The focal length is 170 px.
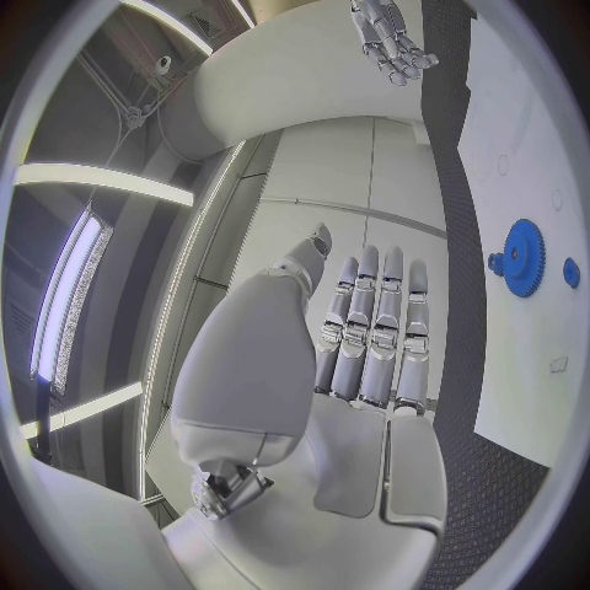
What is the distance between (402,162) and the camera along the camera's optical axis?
0.907 m

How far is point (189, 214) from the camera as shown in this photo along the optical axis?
4.154ft

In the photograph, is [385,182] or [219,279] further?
[219,279]

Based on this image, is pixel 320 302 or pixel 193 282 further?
pixel 193 282

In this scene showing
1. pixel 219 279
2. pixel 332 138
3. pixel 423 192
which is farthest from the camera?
pixel 219 279

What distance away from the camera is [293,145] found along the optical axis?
1252 mm

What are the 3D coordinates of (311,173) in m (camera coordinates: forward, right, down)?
(1.127, 0.106, -0.742)

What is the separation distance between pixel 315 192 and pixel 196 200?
1.099 metres

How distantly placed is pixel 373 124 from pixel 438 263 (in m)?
1.048

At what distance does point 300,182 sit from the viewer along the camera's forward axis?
1.145m

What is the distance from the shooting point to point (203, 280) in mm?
1582

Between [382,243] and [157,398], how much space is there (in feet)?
7.414

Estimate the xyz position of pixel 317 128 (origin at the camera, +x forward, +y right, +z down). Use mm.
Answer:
(1203, 181, -1208)

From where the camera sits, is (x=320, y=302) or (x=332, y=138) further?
(x=332, y=138)

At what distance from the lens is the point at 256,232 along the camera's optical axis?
3.892 ft

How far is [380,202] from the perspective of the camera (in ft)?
3.043

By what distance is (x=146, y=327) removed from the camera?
1.163 metres

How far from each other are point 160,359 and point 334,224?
1.772 meters

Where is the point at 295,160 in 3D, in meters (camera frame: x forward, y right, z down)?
(1.205, -0.016, -0.901)

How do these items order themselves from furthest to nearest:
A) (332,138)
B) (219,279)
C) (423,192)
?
(219,279) → (332,138) → (423,192)

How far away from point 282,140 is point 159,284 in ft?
5.074

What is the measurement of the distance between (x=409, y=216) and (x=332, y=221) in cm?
49.9

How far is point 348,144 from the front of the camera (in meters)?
1.070
